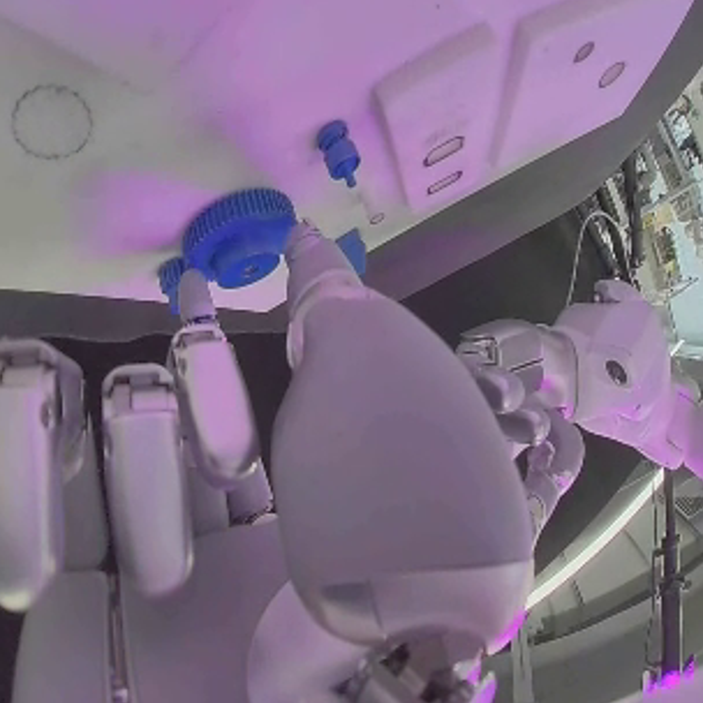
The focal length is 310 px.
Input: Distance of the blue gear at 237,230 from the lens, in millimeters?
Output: 127 millimeters.
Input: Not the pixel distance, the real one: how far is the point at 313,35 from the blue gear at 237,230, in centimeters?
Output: 7.6 centimeters.
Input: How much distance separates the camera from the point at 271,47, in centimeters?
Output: 6.9 centimeters.
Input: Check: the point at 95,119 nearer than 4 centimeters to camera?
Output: No.
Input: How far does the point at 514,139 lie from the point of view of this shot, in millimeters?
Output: 169 millimeters.
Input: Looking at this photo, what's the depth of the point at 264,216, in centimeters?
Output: 13.0 centimeters.
